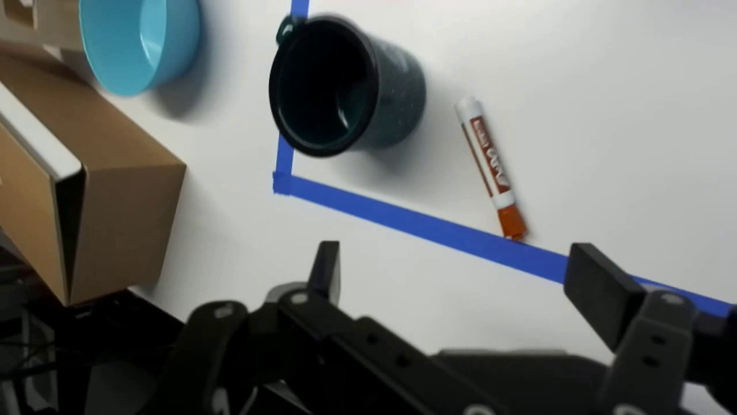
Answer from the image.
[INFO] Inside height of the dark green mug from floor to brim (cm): 8.4
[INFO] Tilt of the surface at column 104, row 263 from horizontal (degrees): 89
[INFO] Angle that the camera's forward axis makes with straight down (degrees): 34
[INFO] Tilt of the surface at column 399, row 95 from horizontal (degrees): 86
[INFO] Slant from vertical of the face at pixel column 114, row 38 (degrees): 19
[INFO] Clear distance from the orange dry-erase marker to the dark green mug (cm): 2.6
